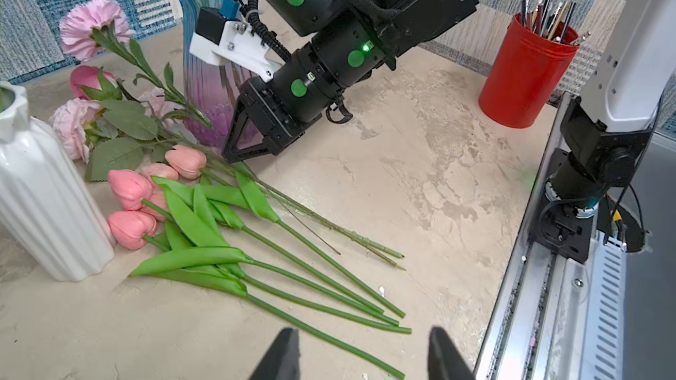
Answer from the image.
how far ahead of the gripper tips is the white vase along its axis
I need it in centimeters.

15.1 centimetres.

Tell me whether the white vase is left or right of the end effector.

Left.

